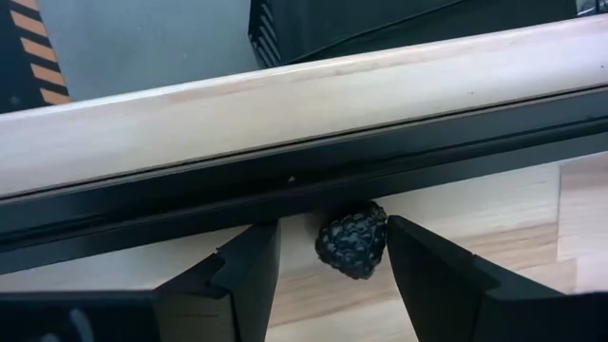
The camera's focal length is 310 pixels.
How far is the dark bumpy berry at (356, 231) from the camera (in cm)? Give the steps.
True size ≈ 2.7 cm
Opposite edges: (336, 269), (374, 201)
Apparent size = √((374 − 336)² + (269 − 201)²) = 78 px
Depth = focal length × true size / apparent size = 310 × 2.7 / 78 = 10.7 cm
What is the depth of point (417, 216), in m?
0.130
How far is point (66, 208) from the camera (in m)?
0.096
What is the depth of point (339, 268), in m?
0.108
